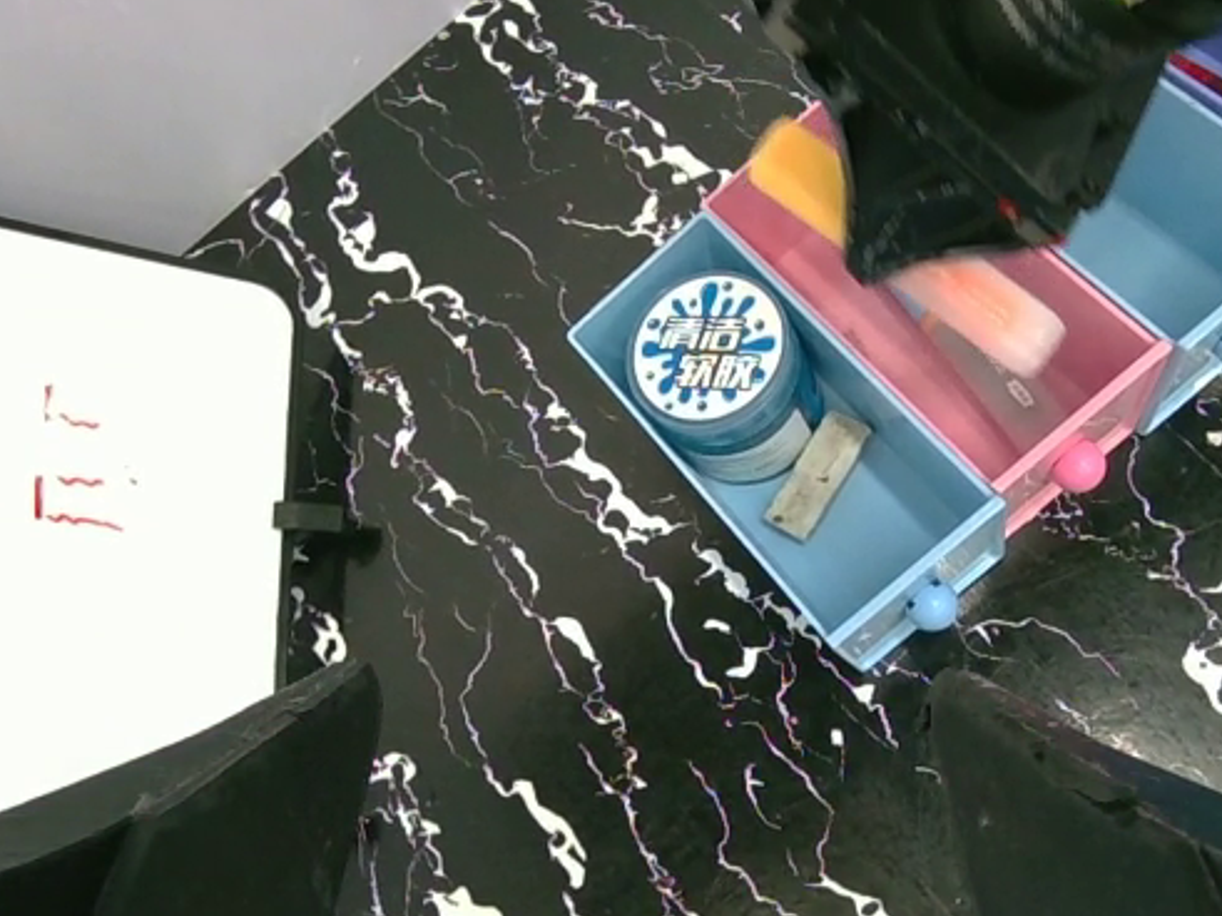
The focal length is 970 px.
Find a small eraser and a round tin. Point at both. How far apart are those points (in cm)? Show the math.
Small eraser: pixel (830, 456), depth ≈ 40.0 cm
Round tin: pixel (720, 377), depth ≈ 36.0 cm
Offset across the image ≈ 5.3 cm
Depth offset = 40.0 - 36.0 = 4.0 cm
Straight-line distance = √(offset across the image² + depth offset²) = √(5.3² + 4.0²) = 6.6 cm
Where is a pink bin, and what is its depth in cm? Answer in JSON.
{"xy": [969, 414], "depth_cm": 40.1}
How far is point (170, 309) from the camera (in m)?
0.459
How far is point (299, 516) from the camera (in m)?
0.450
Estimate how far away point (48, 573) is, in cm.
40.4
